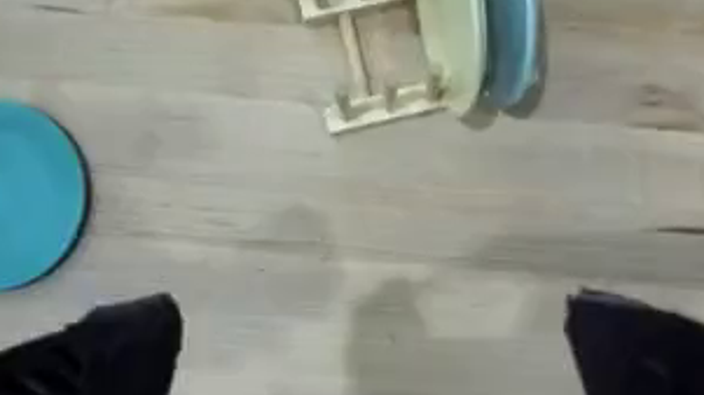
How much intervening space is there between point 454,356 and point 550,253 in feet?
0.271

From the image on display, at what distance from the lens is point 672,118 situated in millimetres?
503

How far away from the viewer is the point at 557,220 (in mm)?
501

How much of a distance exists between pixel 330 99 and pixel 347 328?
0.137 meters

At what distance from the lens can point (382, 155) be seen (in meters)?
0.511

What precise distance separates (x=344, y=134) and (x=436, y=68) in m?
0.067

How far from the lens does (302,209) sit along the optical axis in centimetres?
51.1

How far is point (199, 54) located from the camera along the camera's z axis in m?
0.524

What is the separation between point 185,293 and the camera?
51.0cm

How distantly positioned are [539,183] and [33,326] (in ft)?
1.028

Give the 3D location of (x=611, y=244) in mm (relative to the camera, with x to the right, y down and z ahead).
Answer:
(152, 28, 497)

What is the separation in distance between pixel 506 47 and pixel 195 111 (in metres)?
0.195

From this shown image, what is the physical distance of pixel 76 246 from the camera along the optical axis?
0.517 meters

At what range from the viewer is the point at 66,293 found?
51.4cm

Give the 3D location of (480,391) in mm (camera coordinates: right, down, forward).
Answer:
(75, 114, 493)

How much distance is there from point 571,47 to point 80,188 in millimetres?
303

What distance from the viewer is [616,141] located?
50.4 cm

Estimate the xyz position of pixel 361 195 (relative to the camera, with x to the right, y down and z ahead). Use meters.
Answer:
(0.006, -0.001, 0.509)
